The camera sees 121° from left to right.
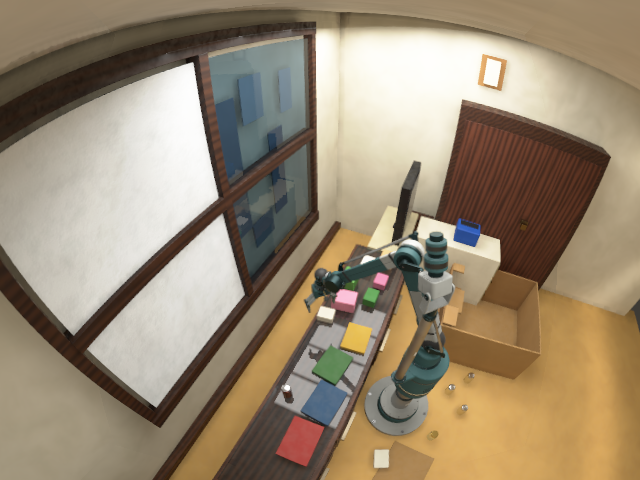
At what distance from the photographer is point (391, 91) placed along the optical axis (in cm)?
267.9

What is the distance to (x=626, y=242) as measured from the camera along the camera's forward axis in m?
2.21

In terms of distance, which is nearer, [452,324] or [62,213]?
[62,213]

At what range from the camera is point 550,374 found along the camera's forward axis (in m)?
2.30

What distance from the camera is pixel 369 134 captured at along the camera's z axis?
10.114 feet

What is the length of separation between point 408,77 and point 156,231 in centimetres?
252.9

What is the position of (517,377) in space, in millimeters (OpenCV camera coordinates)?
(1959, 1364, 2347)

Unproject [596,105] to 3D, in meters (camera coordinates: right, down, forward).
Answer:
(2.516, -1.224, 1.740)

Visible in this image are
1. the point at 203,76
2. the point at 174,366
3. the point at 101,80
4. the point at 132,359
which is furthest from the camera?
the point at 174,366

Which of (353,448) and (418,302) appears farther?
(353,448)

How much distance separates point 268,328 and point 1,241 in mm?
2444

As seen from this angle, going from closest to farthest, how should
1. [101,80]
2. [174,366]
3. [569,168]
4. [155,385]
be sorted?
[101,80] < [155,385] < [174,366] < [569,168]

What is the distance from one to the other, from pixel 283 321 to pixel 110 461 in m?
2.08

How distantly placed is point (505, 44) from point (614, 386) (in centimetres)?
380.1

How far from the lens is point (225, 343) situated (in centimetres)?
228.5

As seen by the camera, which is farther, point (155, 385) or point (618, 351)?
point (618, 351)

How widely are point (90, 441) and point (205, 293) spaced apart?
1.19m

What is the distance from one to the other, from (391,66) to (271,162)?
1.63 m

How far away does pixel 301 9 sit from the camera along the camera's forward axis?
1770 millimetres

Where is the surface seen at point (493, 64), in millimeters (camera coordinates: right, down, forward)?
(1517, -1535, 2037)

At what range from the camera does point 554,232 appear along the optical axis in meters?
2.43

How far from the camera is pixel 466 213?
9.265 feet

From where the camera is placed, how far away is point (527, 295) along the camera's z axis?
2.73 metres
